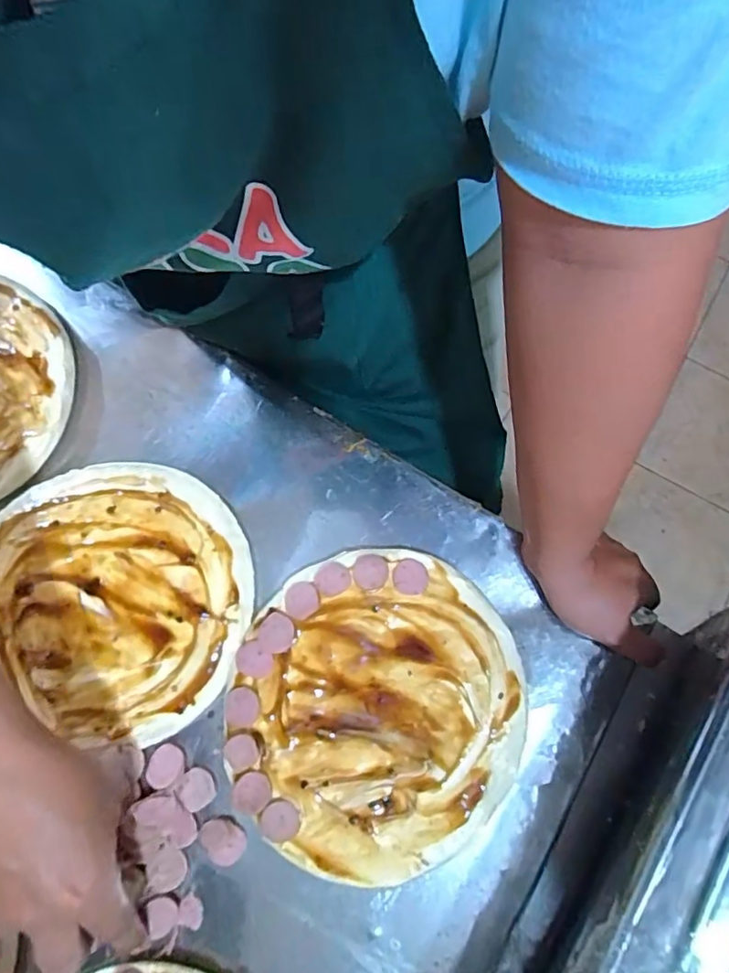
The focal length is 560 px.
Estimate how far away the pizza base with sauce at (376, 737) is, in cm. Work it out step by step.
Edges: (374, 549), (374, 888)
Actual size ≈ 23.0 cm
Apparent size = 888 - 549 = 339 px
Depth = focal length × actual size / apparent size = 560 × 23.0 / 339 = 38.0 cm
